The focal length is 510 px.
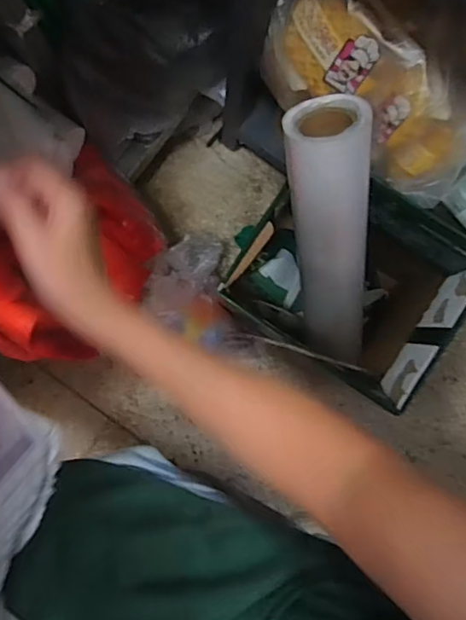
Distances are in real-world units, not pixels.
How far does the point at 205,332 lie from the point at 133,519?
253mm

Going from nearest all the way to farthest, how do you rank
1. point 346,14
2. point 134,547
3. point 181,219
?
point 346,14 < point 134,547 < point 181,219

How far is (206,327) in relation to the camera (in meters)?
0.658

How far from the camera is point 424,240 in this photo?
1.758 feet

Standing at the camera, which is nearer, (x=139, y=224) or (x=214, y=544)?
(x=214, y=544)

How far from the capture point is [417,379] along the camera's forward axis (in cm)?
50.8

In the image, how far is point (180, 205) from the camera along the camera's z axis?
76.9cm

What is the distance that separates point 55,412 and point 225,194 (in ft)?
1.383

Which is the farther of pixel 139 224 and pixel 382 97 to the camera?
pixel 139 224

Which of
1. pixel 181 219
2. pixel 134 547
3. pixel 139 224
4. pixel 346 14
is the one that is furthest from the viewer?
pixel 181 219

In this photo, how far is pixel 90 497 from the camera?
1.619ft

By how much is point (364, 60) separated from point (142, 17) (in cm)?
20.9

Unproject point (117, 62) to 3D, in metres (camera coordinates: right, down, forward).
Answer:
(-0.126, -0.259, 0.511)

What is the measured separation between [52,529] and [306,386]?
41.3cm

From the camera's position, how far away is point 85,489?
500 mm

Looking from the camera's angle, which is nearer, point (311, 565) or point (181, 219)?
point (311, 565)

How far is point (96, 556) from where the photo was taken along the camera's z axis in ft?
1.533

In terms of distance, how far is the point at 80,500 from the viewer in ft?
1.617

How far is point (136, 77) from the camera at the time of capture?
527 mm

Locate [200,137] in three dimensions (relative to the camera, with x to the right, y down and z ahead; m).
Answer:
(-0.059, -0.264, 0.766)

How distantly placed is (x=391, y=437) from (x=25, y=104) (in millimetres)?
653

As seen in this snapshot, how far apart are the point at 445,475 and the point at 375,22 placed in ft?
2.016

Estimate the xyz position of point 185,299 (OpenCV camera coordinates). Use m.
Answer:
(-0.067, -0.014, 0.625)
